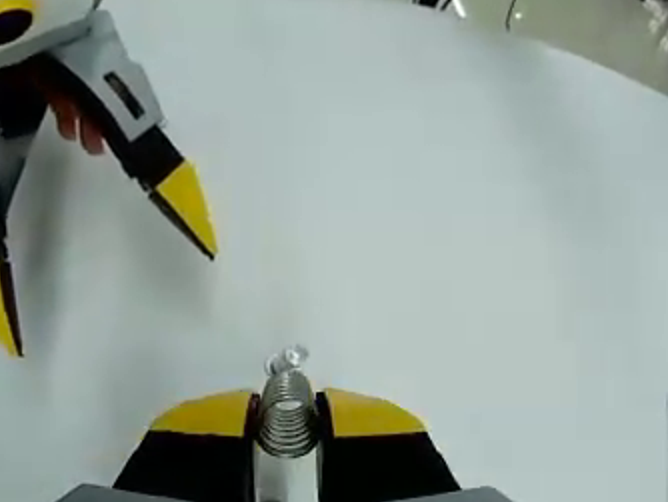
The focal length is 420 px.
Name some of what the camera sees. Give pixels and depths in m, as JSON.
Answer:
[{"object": "loose spring", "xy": [289, 417], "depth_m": 0.110}]

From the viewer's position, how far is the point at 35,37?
114mm

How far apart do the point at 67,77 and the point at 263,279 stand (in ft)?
0.53

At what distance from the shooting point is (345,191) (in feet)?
0.98

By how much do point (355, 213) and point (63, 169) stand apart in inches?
8.36

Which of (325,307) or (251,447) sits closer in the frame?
(251,447)

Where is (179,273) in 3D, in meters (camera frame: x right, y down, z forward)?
(-0.094, 0.015, 0.247)

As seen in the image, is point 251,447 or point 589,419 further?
point 589,419

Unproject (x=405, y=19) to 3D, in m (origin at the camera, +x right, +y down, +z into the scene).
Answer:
(0.085, -0.247, 0.407)

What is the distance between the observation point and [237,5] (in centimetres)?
35.9

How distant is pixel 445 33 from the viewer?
0.41m

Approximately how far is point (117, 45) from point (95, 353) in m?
0.17

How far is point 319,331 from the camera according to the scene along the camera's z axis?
0.836 feet

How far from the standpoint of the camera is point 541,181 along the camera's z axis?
0.36m

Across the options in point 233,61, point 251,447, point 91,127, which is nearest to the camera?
point 251,447

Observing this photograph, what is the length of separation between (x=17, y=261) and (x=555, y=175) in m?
0.45

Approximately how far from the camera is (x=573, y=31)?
2.04m

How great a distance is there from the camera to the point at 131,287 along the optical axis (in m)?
0.23
